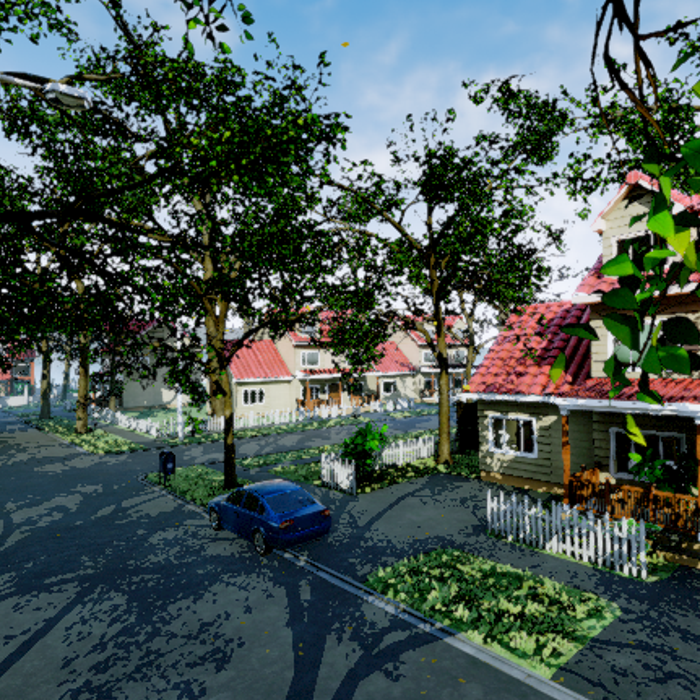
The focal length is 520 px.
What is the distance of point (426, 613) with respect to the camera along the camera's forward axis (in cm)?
952

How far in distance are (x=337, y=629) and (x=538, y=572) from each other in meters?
4.59

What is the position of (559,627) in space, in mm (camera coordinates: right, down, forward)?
(3637, 4795, 8650)

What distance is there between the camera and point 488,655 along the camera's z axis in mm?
8231

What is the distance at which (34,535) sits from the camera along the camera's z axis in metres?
15.7

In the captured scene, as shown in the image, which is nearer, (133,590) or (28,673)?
(28,673)

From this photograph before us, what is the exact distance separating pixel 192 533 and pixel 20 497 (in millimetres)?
9284

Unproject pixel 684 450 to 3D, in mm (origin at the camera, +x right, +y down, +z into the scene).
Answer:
(8692, 2622, 12752)

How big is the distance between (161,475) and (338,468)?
28.9 ft

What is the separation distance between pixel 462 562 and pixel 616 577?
10.7 feet

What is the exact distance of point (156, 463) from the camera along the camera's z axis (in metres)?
26.2

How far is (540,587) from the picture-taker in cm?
1018

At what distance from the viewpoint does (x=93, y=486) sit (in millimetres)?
21742

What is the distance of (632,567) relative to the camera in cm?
1046

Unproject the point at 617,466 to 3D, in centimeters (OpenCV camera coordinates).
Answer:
(833, 363, 1540)

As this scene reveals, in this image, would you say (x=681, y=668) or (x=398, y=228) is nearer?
(x=681, y=668)

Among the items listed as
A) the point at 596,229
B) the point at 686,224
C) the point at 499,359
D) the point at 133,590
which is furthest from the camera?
the point at 499,359

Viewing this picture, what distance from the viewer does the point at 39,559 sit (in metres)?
13.7

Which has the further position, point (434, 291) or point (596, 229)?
point (434, 291)

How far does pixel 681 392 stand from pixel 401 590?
7935 millimetres

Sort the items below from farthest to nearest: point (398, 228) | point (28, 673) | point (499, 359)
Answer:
1. point (398, 228)
2. point (499, 359)
3. point (28, 673)

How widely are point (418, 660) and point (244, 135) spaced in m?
9.40

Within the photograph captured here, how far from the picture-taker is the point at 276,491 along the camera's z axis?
13.9m
